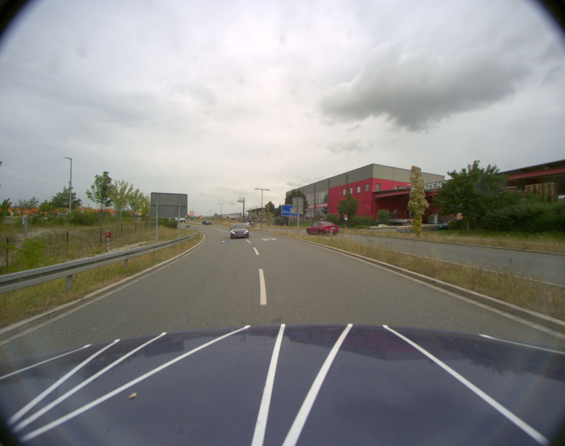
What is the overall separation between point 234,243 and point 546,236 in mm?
21761

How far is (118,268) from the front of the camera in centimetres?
703

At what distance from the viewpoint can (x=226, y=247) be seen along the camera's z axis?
13.5 meters

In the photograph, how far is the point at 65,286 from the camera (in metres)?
4.58

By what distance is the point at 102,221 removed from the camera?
2348 centimetres

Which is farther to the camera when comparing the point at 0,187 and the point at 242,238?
the point at 242,238

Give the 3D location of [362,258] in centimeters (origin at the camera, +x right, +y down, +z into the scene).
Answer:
(313, 133, 790)

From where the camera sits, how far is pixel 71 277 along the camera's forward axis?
15.2 ft

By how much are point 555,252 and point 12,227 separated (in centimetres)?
2784

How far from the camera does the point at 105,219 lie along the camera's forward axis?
89.4ft

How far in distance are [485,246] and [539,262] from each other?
10.6ft

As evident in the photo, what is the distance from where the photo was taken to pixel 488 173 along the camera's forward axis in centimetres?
1666

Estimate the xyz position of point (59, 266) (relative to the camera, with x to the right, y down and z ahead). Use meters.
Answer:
(-8.47, 1.57, 7.50)

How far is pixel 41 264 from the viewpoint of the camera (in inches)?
286

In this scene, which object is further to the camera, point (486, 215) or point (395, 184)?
point (395, 184)

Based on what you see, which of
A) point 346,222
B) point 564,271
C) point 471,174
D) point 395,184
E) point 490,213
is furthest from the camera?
point 395,184

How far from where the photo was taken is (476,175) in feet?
56.0

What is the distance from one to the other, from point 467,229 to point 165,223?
134 feet

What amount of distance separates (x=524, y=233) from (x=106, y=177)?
4015 cm

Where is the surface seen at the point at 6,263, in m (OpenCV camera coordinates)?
(-10.54, 1.46, 7.56)

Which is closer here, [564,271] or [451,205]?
[564,271]

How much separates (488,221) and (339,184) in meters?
30.9

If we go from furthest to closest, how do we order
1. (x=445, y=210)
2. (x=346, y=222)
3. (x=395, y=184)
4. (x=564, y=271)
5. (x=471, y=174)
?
(x=395, y=184), (x=346, y=222), (x=445, y=210), (x=471, y=174), (x=564, y=271)
